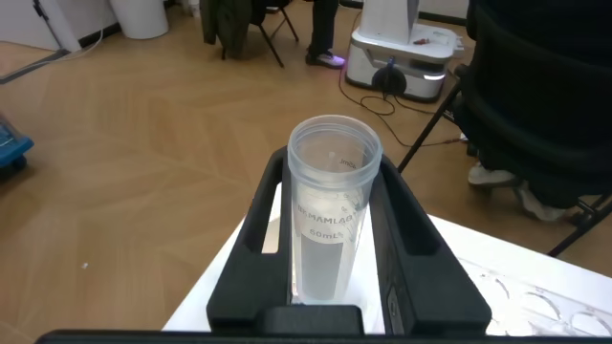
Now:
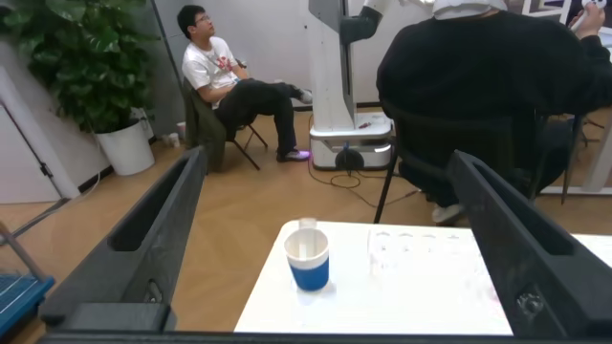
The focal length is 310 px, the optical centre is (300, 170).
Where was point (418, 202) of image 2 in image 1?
[455, 152]
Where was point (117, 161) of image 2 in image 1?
[125, 19]
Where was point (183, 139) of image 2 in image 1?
[202, 9]
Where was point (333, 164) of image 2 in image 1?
[369, 81]
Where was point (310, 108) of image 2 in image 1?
[359, 5]
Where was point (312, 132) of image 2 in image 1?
[354, 35]
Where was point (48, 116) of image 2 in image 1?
out of view
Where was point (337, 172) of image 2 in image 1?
[371, 92]
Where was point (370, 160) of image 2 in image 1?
[414, 87]
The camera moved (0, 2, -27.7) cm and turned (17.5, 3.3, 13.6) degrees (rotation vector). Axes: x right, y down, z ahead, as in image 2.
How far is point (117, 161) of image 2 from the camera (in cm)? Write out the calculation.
Same point in image 1: (125, 19)
Lens distortion: small
Corrected for the turn = (125, 19) rotated by (-17.5, -3.3, -13.6) degrees = (96, 164)
Shift in x = 96 - 117 = -21 px
Pixels from centre = 96 - 300 = -204 px
Depth = (focal length * move right - pixels from centre * move ahead) / shift = (310 * 0 - (-204) * (-27.7)) / (-21) = (0 - 5650.8) / (-21) = -5650.8 / (-21) = 269.1 cm
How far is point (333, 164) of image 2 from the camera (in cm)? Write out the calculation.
Same point in image 1: (369, 81)
Lens distortion: small
Corrected for the turn = (369, 81) rotated by (-17.5, -3.3, -13.6) degrees = (337, 167)
Shift in x = 337 - 333 = 4 px, too small to triangulate
Depth by eye: about 225.4 cm
